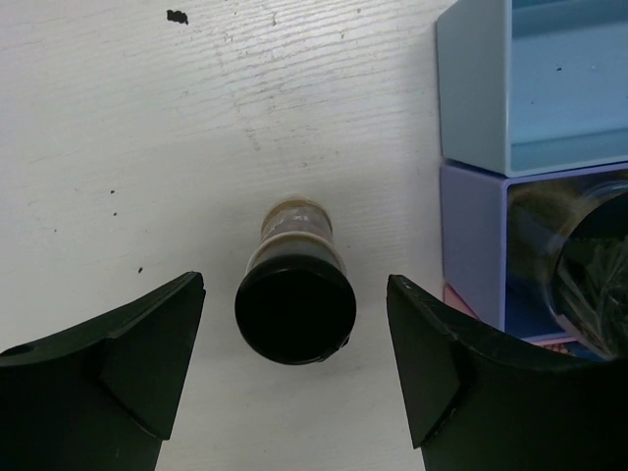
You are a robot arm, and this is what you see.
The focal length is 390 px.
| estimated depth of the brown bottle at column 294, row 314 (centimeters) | 12.7 |
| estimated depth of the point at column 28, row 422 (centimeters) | 6.0 |
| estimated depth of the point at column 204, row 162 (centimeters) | 21.4 |
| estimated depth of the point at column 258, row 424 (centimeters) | 26.9 |
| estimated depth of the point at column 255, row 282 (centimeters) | 12.4 |
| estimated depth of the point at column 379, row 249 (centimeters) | 23.2 |
